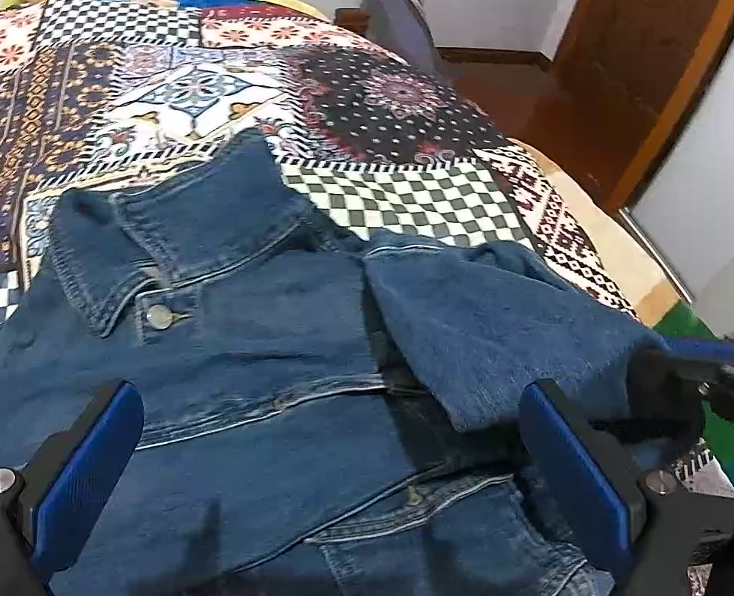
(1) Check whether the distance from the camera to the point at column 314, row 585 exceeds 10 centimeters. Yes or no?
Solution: Yes.
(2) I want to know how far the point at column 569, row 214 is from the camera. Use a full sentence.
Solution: In this image, the depth of the point at column 569, row 214 is roughly 43.7 centimeters.
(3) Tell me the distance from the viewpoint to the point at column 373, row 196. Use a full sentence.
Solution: In this image, the depth of the point at column 373, row 196 is roughly 39.6 centimeters.
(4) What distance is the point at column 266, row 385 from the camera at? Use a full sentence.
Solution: Relative to the camera, the point at column 266, row 385 sits at a depth of 27.9 centimeters.
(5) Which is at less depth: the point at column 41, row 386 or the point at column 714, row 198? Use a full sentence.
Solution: The nearer to the camera, of the point at column 41, row 386 and the point at column 714, row 198, is the point at column 41, row 386.
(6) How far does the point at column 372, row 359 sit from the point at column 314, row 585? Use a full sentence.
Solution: The distance from the point at column 314, row 585 to the point at column 372, row 359 is 14.7 centimeters.
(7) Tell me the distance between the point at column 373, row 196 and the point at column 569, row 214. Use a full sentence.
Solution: Measured in 3D, the distance from the point at column 373, row 196 to the point at column 569, row 214 is 20.8 centimeters.
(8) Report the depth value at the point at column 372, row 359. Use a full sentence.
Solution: The distance between the camera and the point at column 372, row 359 comes out to 29.7 centimeters.
